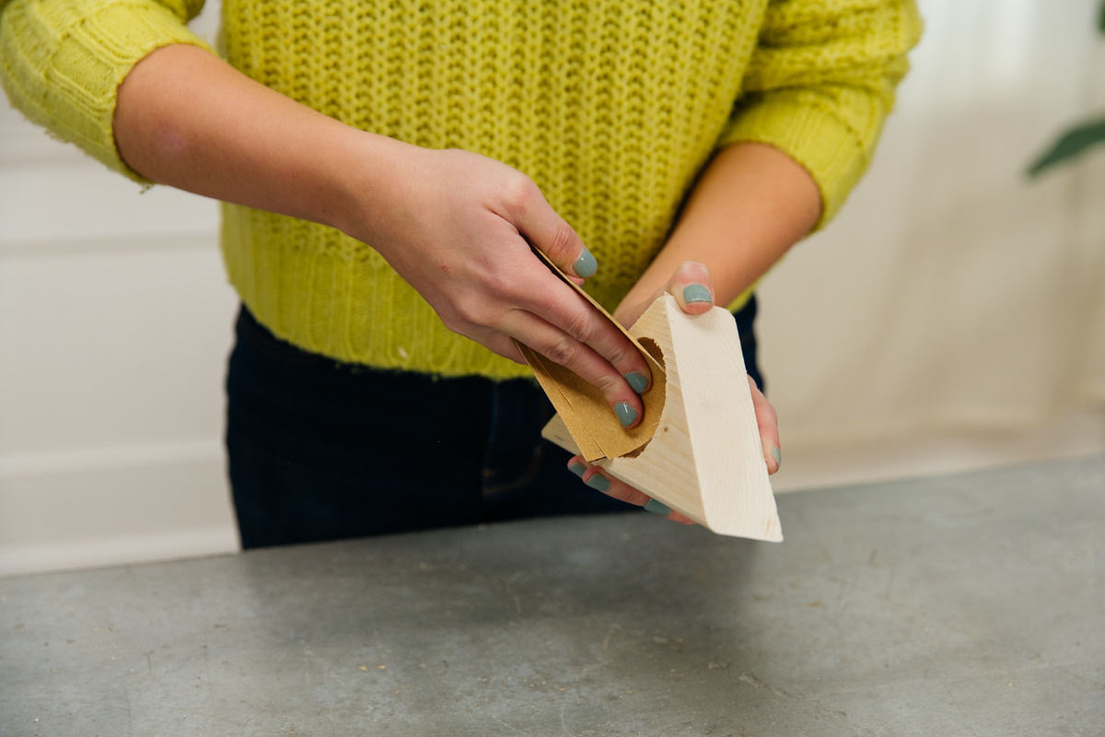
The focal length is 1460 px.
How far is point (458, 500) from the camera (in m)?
0.912
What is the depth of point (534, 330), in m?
0.701
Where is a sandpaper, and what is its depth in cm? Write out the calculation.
Pixel: (592, 401)
Endpoints: (535, 249), (630, 452)
Size in pixels = √((630 - 535)² + (452 - 249)²) = 224 px
True size ≈ 11.4 cm
Depth = focal length · true size / size in pixels = 1460 · 11.4 / 224 = 74.3 cm
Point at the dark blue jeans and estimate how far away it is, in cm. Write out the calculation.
Pixel: (390, 447)
Endpoints: (226, 442), (757, 380)
Size in pixels = √((757 - 226)² + (442 - 380)²) = 535 px
True size ≈ 33.1 cm
Depth = focal length · true size / size in pixels = 1460 · 33.1 / 535 = 90.3 cm
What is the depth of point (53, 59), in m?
0.746
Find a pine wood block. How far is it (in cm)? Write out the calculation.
Pixel: (698, 427)
Endpoints: (665, 295), (725, 533)
Size in pixels = √((725 - 665)² + (533 - 295)²) = 245 px
True size ≈ 11.6 cm
Depth = focal length · true size / size in pixels = 1460 · 11.6 / 245 = 69.1 cm
